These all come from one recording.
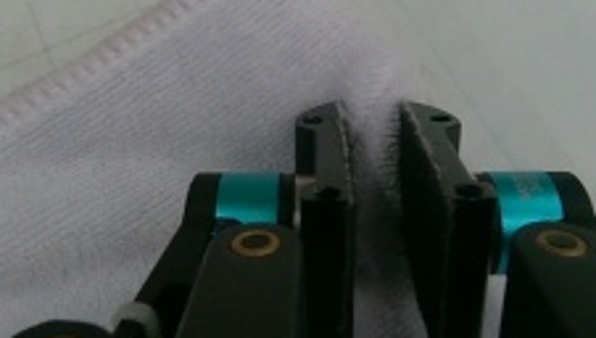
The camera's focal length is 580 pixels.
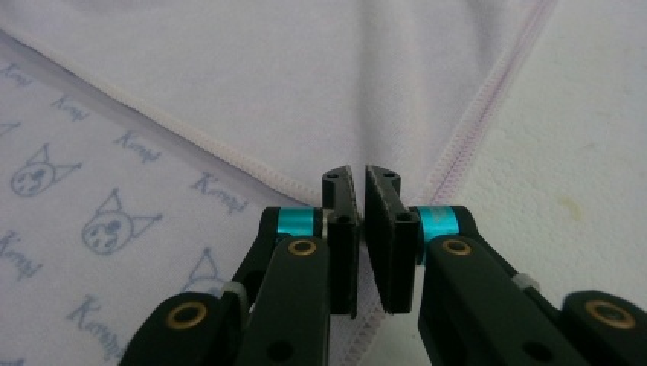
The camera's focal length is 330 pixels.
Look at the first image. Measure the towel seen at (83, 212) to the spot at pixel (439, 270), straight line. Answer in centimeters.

6.1

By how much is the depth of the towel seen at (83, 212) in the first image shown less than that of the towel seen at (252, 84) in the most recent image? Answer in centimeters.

7.0

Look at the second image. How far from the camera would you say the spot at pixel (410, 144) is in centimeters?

14.4

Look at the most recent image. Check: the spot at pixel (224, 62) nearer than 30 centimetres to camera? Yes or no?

Yes

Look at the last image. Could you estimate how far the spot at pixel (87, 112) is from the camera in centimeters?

17.0

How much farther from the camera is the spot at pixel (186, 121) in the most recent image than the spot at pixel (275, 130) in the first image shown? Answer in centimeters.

5.4

